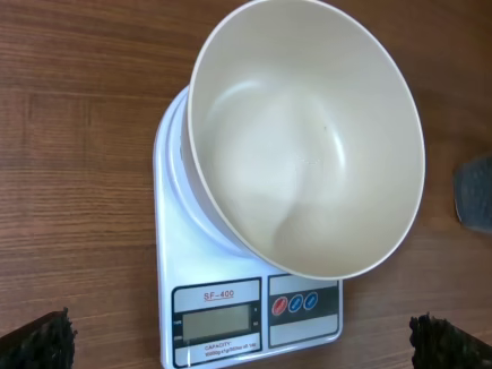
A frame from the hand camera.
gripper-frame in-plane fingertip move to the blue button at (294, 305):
3.4 centimeters right and 12.5 centimeters down.
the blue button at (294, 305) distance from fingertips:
20.1 centimeters.
